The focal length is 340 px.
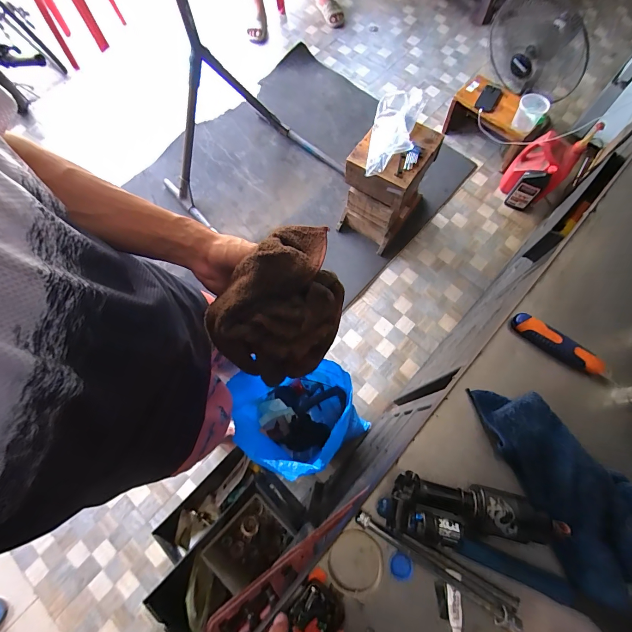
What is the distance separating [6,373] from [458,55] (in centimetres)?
271.3

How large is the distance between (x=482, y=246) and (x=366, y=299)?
648 mm

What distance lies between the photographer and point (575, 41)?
5.550ft

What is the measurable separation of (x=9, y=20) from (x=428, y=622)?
9.853ft

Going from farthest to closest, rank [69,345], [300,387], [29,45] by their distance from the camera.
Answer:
1. [29,45]
2. [300,387]
3. [69,345]

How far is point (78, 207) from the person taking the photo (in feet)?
1.25

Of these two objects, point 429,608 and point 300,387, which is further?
point 300,387

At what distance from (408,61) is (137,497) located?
264.9cm

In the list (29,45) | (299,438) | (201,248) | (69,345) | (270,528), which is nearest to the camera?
(69,345)

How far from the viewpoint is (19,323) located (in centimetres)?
23.2

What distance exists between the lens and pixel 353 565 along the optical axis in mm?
465

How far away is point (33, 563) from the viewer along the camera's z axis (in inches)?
49.34

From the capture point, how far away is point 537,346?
558mm

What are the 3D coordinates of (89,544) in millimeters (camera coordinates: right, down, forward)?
(-846, 853, 1267)

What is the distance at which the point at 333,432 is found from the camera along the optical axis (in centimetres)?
77.9

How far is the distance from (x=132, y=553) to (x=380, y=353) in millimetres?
1215

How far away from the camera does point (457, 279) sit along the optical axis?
1584mm

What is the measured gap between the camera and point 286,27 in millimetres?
2136

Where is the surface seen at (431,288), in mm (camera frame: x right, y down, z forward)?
(537, -125, 1574)

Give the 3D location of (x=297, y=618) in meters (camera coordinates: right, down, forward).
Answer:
(-0.024, 0.390, 0.437)

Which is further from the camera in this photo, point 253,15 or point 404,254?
point 253,15

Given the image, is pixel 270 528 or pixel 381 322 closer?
pixel 270 528

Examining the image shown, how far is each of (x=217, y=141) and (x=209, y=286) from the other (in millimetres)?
1689
